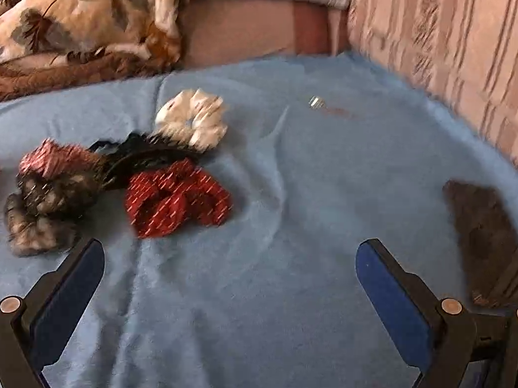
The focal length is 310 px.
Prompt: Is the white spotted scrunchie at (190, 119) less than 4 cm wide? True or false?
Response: false

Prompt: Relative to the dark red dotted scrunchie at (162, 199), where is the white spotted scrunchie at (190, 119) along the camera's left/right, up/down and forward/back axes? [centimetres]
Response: right by 1.1 cm, up by 8.0 cm and forward by 10.5 cm

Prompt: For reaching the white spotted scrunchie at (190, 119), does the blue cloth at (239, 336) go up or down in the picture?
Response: up

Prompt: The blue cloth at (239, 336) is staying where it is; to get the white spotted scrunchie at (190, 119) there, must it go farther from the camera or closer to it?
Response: closer

